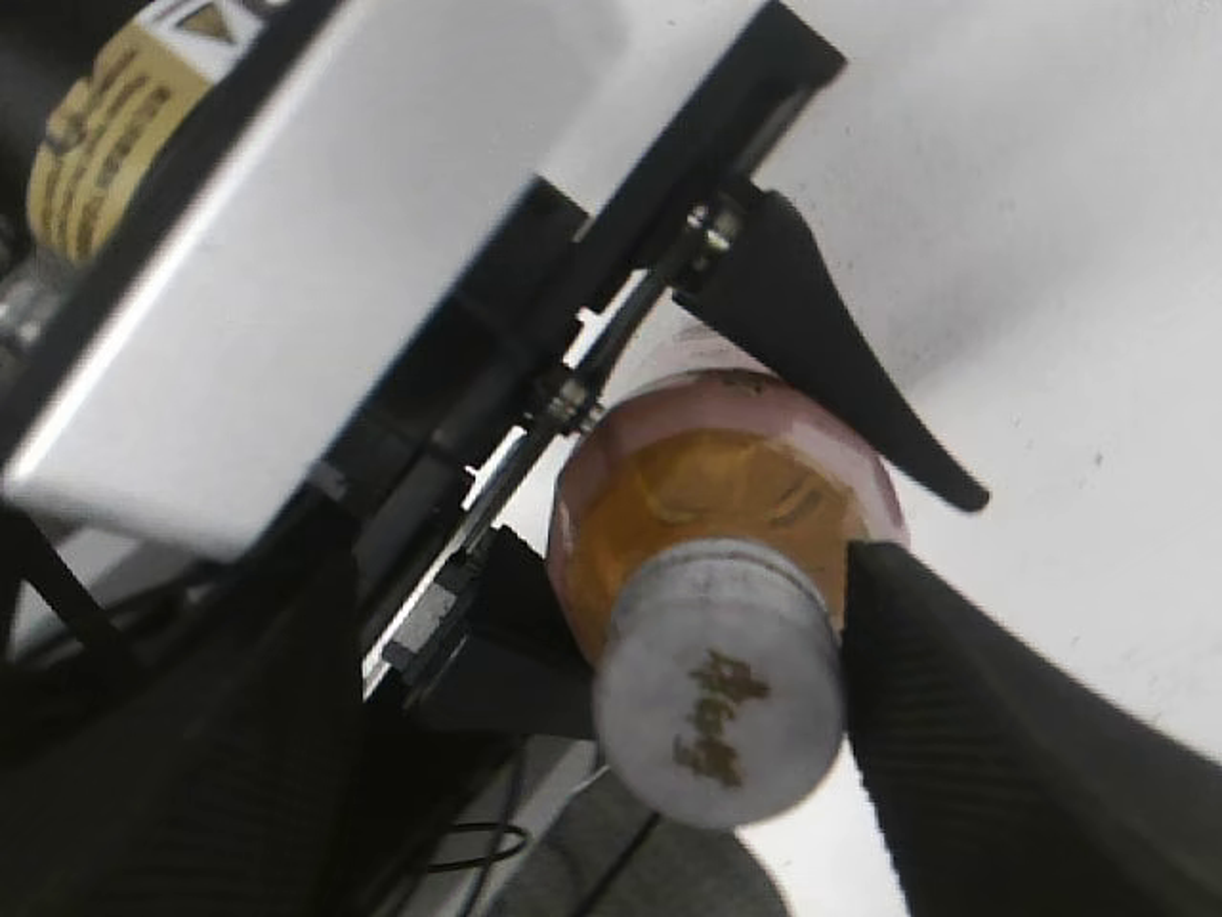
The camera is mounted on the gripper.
Q: If someone slid the white-grey cap at (718, 696) over to the bottle at (715, 501), would it travel up or down in the frame?
A: up
Q: Is the gripper opening of 6 cm too narrow to fit around the white-grey cap at (718, 696)? True or false?
A: false
